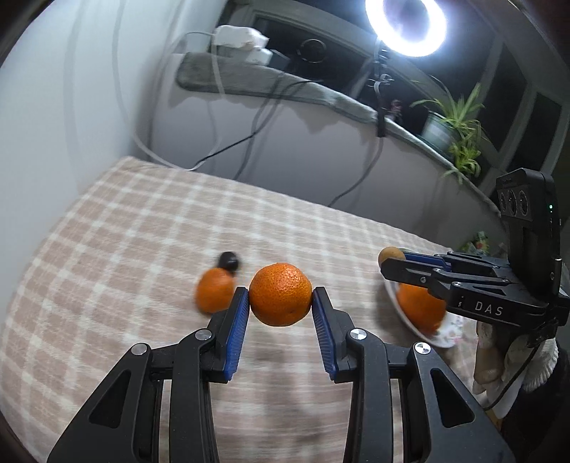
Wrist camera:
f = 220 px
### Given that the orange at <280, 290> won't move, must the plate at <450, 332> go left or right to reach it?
left

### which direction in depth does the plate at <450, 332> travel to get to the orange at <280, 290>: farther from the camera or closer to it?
closer

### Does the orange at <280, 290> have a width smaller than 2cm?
nope

